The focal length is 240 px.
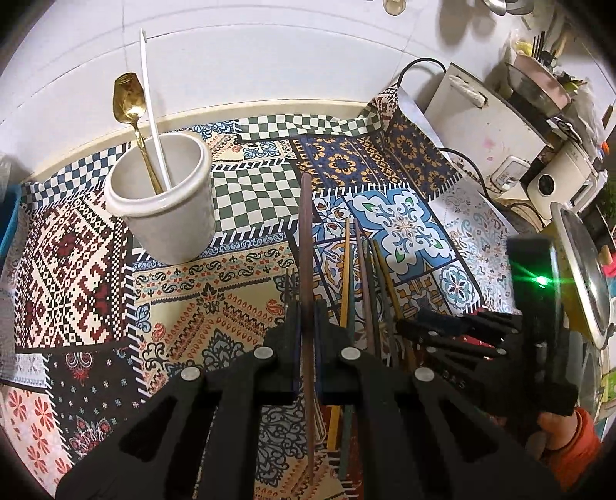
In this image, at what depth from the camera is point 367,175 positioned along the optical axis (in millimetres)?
322

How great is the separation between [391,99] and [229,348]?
379 mm

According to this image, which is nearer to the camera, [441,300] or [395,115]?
[441,300]

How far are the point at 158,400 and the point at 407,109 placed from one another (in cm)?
41.8

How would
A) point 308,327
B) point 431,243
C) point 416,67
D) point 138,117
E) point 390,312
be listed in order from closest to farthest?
point 308,327 → point 138,117 → point 390,312 → point 431,243 → point 416,67

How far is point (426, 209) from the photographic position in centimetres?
31.8

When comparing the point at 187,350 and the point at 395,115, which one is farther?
the point at 395,115

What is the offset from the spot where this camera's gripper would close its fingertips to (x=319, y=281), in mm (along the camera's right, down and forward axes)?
(11, -3, 95)

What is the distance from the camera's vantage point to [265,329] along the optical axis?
192mm

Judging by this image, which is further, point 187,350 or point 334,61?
point 334,61

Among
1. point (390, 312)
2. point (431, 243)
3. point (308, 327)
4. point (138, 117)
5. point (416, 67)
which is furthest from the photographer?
point (416, 67)

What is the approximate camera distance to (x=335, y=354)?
80 millimetres

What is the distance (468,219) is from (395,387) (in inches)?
12.61

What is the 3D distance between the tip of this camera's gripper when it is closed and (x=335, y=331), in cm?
3.9

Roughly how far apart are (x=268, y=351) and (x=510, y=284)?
0.35 m

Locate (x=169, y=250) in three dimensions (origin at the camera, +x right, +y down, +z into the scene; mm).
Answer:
(-121, 3, 182)

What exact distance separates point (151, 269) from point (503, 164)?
522 millimetres

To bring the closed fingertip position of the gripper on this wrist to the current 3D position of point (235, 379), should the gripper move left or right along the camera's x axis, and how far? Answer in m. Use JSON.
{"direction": "left", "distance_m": 0.023}

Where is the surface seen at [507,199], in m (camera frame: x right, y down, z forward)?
(0.451, -0.110, 0.387)

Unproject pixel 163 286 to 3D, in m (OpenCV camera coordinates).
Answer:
(-0.135, 0.036, 0.188)

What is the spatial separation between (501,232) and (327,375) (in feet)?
1.05

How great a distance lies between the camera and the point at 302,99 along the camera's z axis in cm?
33.9

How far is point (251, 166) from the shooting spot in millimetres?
288

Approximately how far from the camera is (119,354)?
146 millimetres

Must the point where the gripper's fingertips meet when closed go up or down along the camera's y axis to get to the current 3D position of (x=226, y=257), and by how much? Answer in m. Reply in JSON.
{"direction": "up", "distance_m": 0.025}

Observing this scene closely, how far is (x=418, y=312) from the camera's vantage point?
21.9cm

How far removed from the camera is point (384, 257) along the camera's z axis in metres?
0.25
